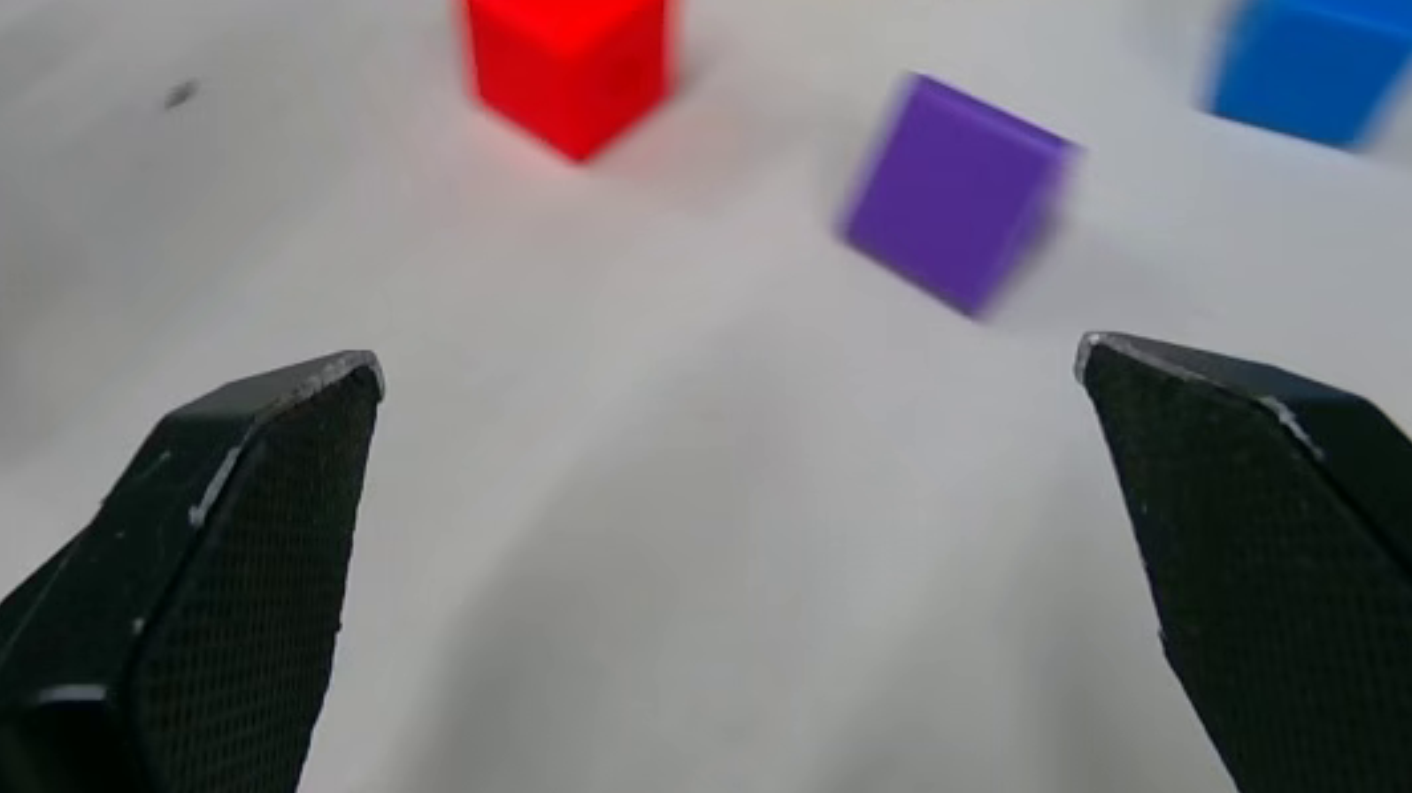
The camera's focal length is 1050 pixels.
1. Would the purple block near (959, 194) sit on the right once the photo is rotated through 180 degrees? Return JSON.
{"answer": "no"}
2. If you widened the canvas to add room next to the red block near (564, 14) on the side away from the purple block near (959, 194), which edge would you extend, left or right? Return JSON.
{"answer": "left"}
